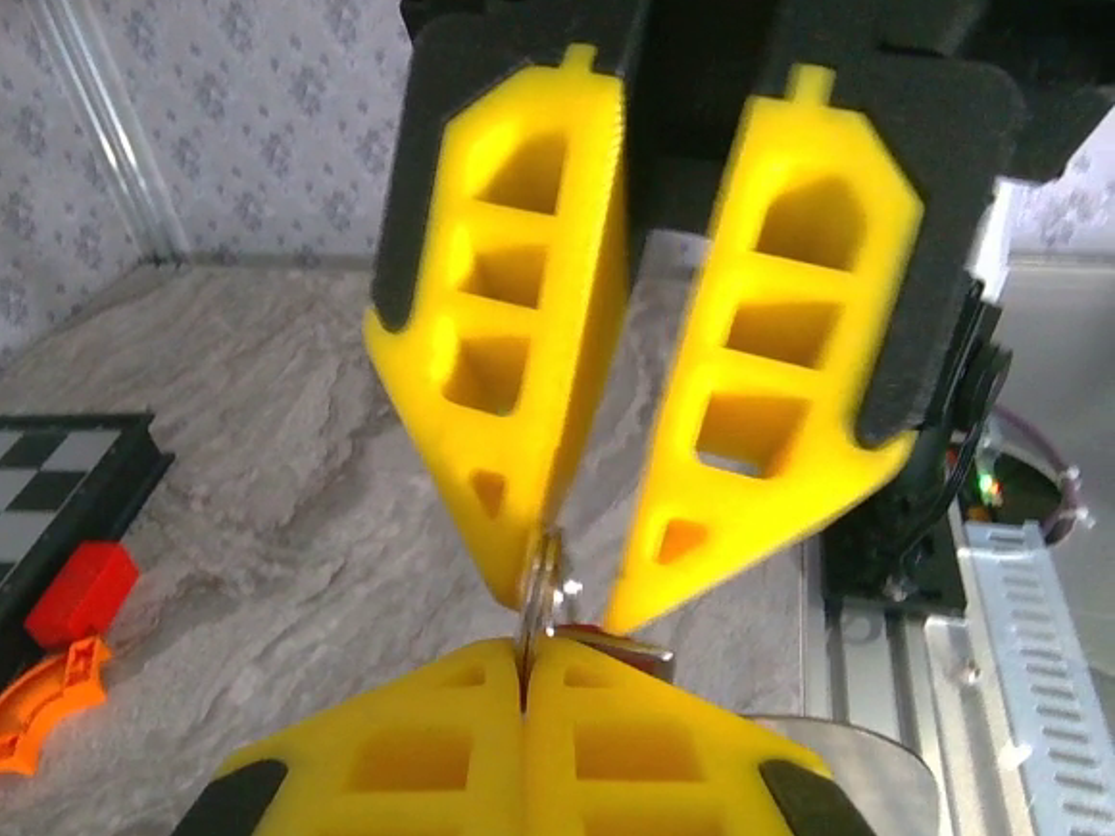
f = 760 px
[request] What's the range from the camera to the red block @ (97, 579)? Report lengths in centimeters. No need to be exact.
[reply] 45
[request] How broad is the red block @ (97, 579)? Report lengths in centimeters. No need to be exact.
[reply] 4
